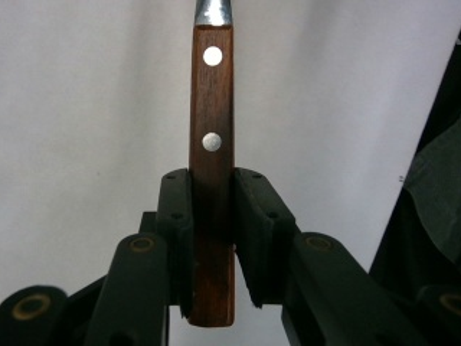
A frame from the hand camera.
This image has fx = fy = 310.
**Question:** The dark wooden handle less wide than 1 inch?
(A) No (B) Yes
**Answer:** (B) Yes

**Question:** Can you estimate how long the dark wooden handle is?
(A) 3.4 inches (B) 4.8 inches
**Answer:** (A) 3.4 inches

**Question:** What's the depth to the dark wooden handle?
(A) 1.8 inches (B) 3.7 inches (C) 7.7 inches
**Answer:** (B) 3.7 inches

